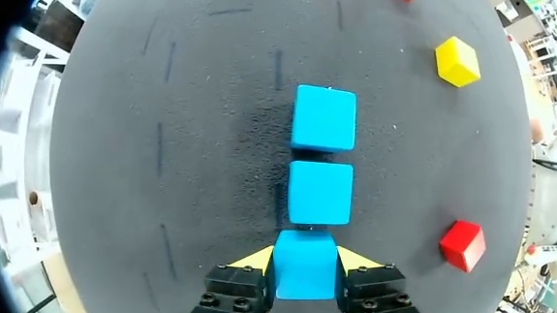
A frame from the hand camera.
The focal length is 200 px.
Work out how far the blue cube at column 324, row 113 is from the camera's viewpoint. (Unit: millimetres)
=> Around 96 millimetres.
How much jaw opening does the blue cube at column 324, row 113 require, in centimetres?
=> Just about 3.1 centimetres.
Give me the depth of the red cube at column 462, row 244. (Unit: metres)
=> It's 0.117 metres away.
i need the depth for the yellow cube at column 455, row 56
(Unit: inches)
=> It's about 4.3 inches away.
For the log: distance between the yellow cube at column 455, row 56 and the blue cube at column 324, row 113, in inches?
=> About 5.0 inches.
